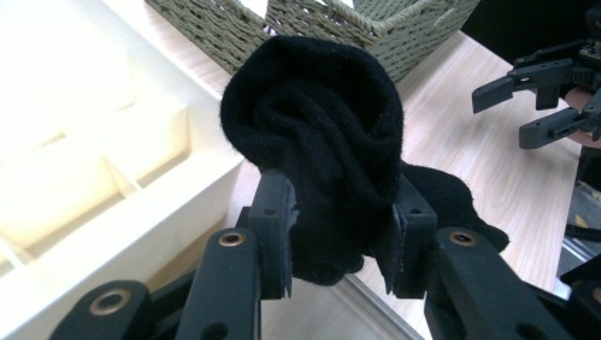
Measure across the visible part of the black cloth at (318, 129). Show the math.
Physical span: about 6.0 cm
Edge pixels: (274, 37), (371, 236)
Span in pixels = sqrt((371 - 274)^2 + (236 - 37)^2) = 221 px
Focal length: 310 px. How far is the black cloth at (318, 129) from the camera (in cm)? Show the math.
Distance = focal length * physical span / span in pixels = 310 * 6.0 / 221 = 8.4 cm
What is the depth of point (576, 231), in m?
1.18
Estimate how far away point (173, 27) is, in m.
0.31
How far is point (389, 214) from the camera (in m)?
0.08
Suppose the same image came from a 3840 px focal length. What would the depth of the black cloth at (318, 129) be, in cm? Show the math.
Distance = focal length * physical span / span in pixels = 3840 * 6.0 / 221 = 104.3 cm
